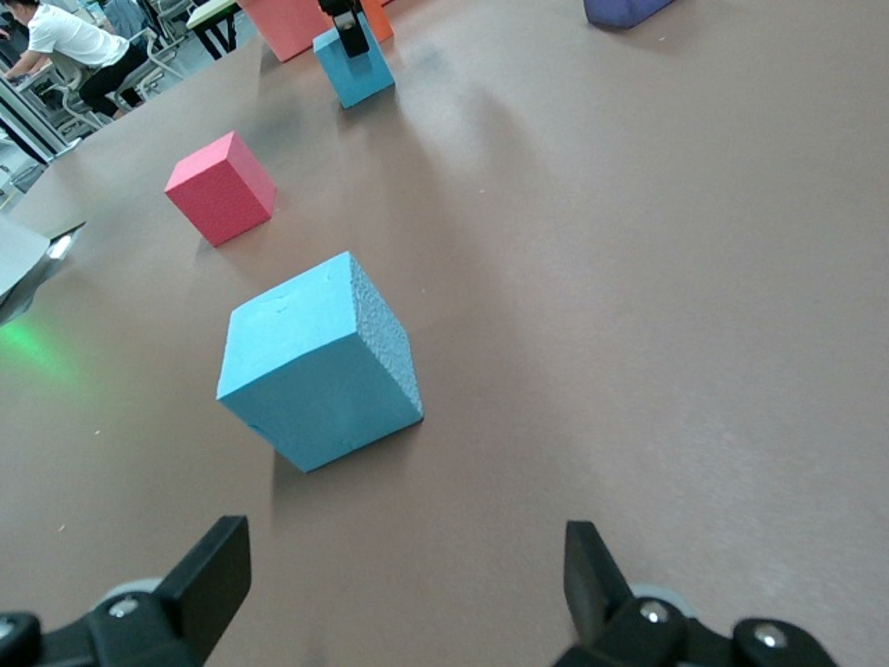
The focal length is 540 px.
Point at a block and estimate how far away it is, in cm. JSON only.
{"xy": [321, 364], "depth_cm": 20.4}
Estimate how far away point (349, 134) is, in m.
0.51
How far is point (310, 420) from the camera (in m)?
0.22
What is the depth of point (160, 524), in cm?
25.9
